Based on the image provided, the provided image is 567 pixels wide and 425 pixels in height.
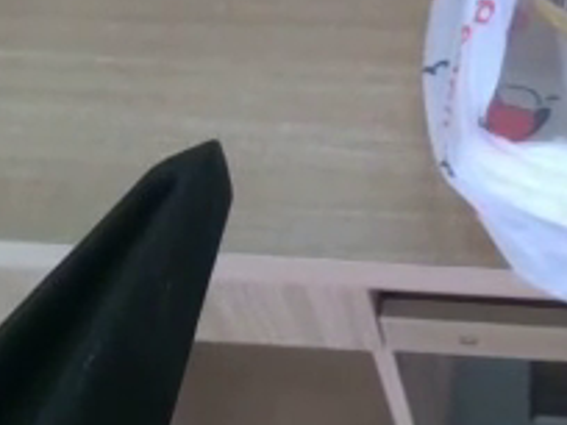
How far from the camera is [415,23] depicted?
21.54 inches

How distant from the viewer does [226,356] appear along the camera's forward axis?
3.578 ft

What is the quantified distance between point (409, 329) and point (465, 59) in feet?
0.69

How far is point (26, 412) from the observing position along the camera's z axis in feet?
0.32

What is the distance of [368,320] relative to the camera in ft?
1.83

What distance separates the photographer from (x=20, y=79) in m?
0.57

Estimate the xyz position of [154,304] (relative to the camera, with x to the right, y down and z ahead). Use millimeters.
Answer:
(-14, 10, 111)

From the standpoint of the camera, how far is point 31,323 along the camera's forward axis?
10.2 centimetres

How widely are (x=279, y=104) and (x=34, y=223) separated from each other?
13.9 centimetres

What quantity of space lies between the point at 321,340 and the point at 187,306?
0.47 meters

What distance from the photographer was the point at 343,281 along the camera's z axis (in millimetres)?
480

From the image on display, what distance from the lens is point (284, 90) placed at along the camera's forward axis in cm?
53.5

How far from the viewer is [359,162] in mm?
498

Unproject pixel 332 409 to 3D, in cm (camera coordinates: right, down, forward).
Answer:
(5.3, 21.8, 103.6)

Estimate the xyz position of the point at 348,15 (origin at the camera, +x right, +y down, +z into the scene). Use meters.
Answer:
(0.038, -0.117, 0.560)

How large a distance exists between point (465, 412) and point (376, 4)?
2.228 feet
